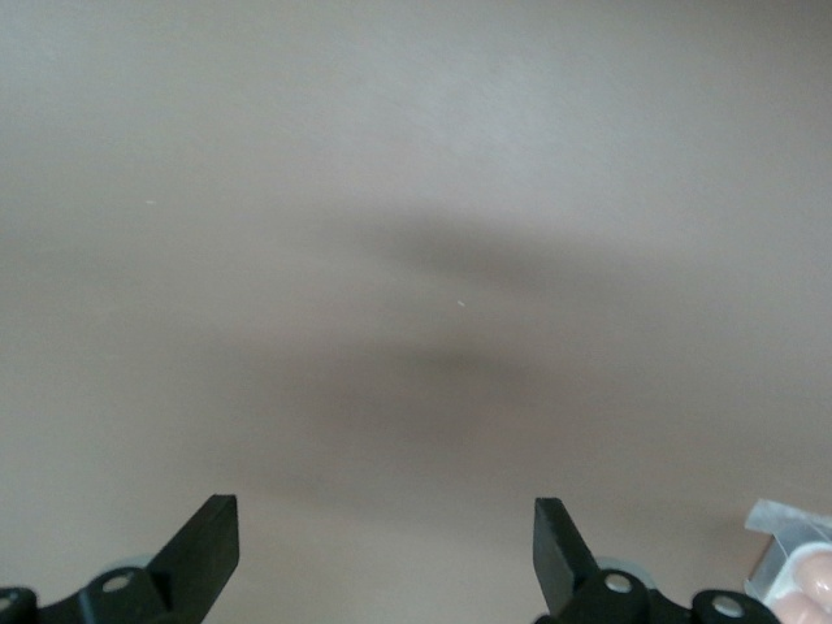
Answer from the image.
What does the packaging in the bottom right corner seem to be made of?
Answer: It seems to be made of clear plastic.
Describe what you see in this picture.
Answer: Two black gripper fingers reach in from the bottom edge over a plain greyish-beige surface with soft shadows, and a see-through package holding smooth pinkish items is partly visible in the lower right corner.
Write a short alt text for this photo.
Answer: A robot gripper's two black fingers over a mostly bare, pale surface, with part of a clear package at the lower right.
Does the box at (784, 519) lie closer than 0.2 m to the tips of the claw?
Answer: No
